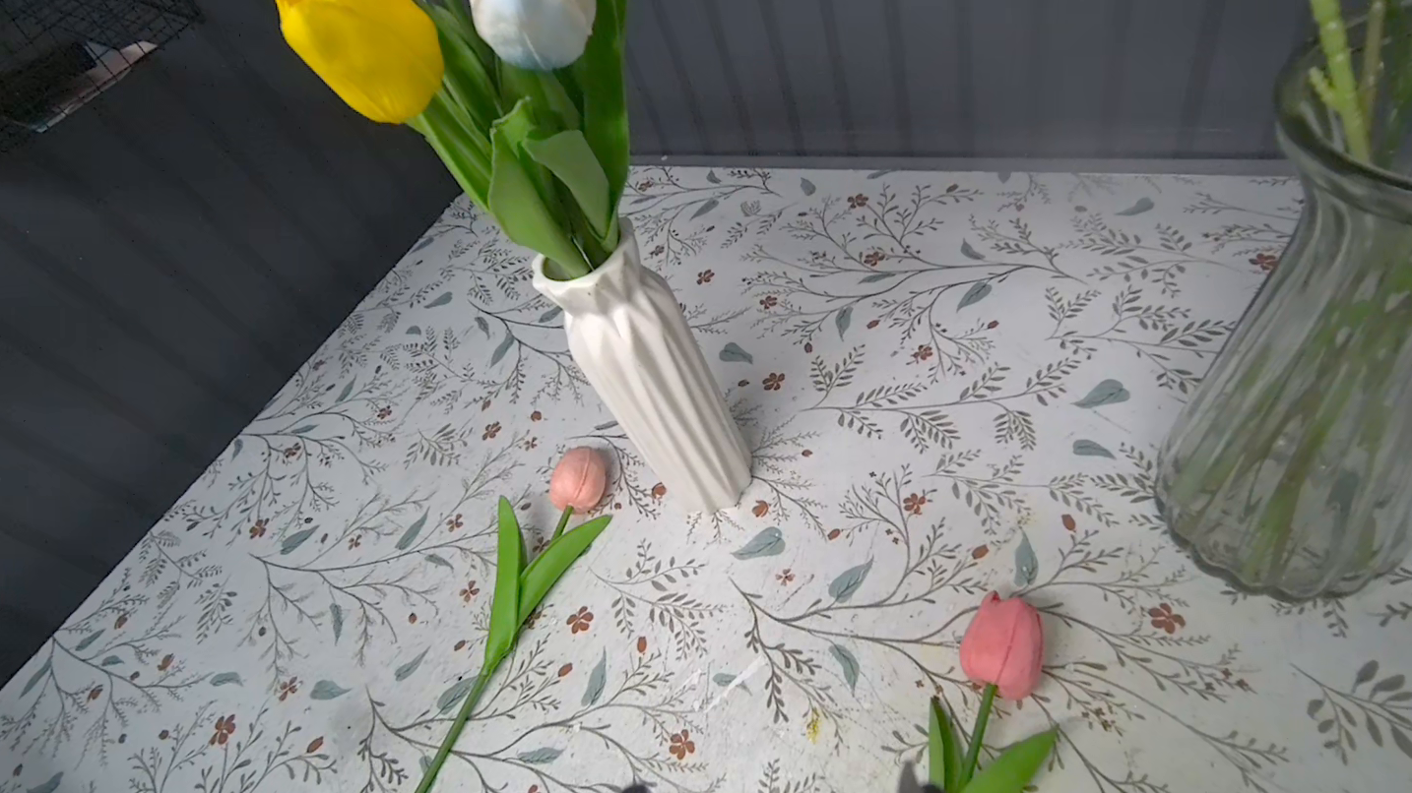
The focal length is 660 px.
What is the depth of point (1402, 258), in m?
0.18
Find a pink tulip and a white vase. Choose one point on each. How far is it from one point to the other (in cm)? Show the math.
Pink tulip: at (1003, 646), depth ≈ 30.5 cm
White vase: at (635, 351), depth ≈ 32.6 cm
Offset in the image plane ≈ 21.7 cm
Depth offset = 32.6 − 30.5 = 2.1 cm
Distance = √(offset in the image plane² + depth offset²) = √(21.7² + 2.1²) = 21.8 cm
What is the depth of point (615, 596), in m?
0.42
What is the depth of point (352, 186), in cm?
71.4
